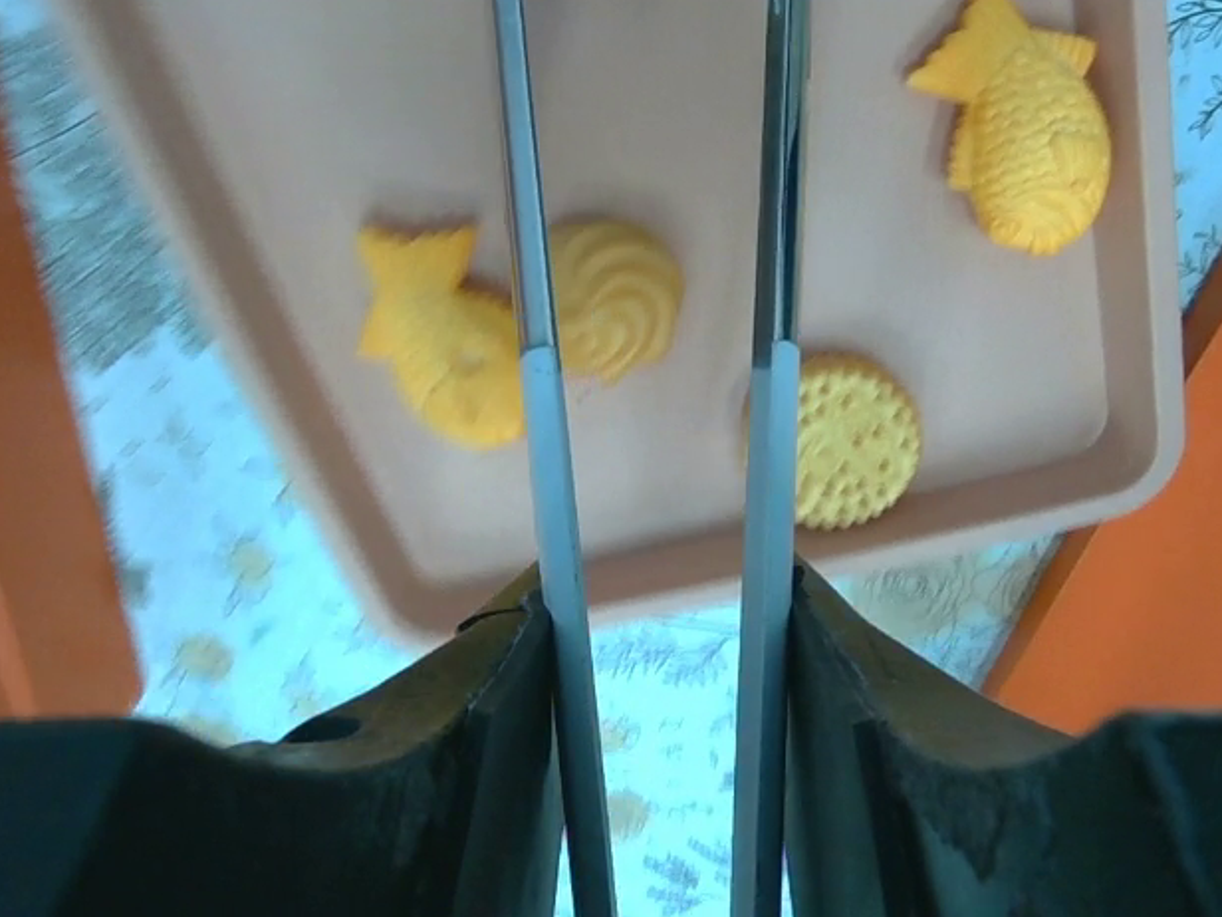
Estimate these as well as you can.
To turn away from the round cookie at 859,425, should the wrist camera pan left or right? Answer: Left
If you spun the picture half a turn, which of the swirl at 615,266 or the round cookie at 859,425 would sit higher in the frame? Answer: The round cookie
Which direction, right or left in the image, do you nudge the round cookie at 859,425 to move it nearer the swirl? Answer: Left
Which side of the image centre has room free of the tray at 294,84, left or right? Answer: Right
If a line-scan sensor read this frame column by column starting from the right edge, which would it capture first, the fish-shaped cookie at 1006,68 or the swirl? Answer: The fish-shaped cookie
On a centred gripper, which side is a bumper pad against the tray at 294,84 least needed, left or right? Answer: Right
